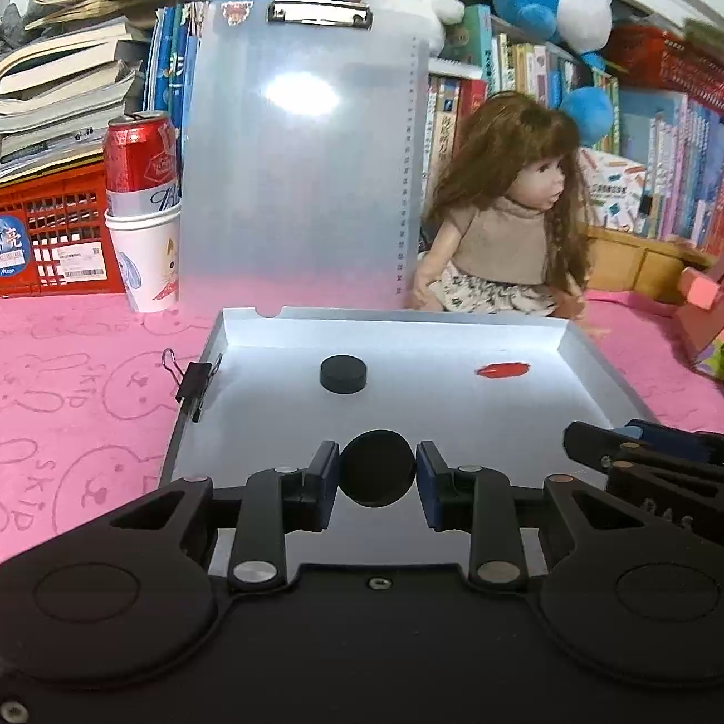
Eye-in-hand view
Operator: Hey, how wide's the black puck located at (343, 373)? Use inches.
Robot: 1.2 in
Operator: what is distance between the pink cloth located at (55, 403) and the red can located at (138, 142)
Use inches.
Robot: 8.2 in
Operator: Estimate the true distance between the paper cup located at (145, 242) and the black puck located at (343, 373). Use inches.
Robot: 8.2 in
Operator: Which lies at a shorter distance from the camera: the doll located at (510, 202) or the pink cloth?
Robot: the pink cloth
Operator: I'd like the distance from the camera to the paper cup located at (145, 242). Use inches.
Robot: 12.1 in
